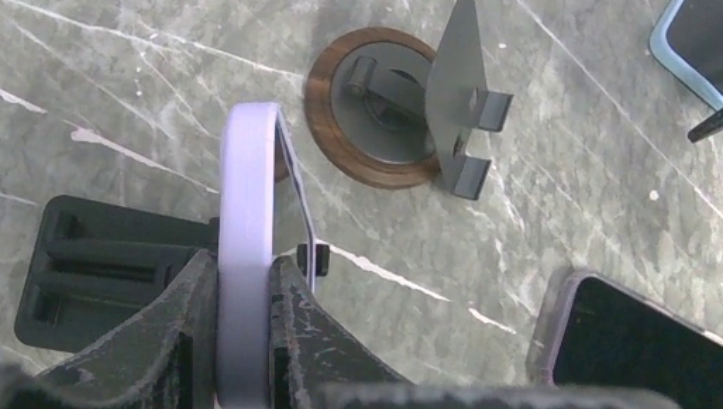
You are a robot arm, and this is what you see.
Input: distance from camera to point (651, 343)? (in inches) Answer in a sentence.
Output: Its depth is about 14.3 in.
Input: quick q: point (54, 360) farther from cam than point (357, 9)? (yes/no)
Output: No
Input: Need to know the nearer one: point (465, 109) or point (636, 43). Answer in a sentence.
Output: I'd say point (465, 109).
